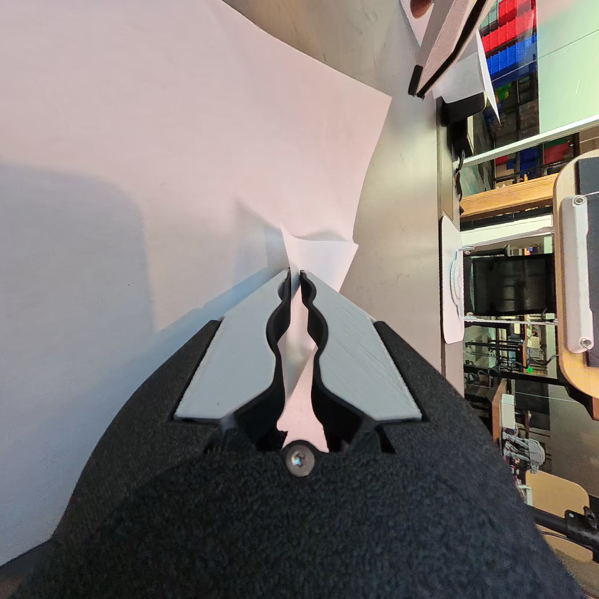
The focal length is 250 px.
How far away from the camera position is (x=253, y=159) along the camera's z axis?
0.14m

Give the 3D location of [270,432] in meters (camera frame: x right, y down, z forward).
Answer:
(-0.016, 0.076, 0.143)

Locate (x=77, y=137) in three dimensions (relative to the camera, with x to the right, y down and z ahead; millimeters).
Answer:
(-75, -55, 85)

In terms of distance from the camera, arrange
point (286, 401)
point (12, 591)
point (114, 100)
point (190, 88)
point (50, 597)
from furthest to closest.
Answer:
point (286, 401)
point (190, 88)
point (114, 100)
point (12, 591)
point (50, 597)

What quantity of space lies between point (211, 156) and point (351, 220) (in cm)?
12.9

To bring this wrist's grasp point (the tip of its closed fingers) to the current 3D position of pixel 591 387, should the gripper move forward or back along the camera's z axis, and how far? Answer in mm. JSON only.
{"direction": "forward", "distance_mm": 185}

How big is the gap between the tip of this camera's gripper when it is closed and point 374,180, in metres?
0.16

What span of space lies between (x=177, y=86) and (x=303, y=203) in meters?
0.09

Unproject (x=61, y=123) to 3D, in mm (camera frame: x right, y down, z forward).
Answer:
(-78, -58, 82)

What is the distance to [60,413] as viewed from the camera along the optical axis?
0.08 meters

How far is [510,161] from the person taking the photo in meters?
4.68

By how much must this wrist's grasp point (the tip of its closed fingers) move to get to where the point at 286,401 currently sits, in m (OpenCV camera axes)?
(-0.008, 0.077, 0.002)

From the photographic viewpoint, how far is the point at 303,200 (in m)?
0.17

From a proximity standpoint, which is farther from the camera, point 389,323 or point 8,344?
point 389,323

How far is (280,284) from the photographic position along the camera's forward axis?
0.394 ft

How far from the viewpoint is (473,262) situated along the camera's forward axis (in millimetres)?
2013

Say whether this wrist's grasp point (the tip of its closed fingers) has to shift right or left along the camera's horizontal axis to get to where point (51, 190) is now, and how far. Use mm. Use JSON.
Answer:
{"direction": "left", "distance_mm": 79}

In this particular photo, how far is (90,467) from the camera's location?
5.5 centimetres

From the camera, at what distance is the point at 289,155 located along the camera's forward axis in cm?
16.2

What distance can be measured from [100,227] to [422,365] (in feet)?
0.39

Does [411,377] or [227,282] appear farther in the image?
[227,282]

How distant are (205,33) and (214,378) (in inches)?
6.27

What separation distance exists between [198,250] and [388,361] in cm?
9.3

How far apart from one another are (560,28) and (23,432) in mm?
5216

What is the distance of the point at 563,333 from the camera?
351mm

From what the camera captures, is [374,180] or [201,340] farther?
[374,180]

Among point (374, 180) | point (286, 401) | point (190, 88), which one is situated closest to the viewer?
point (190, 88)
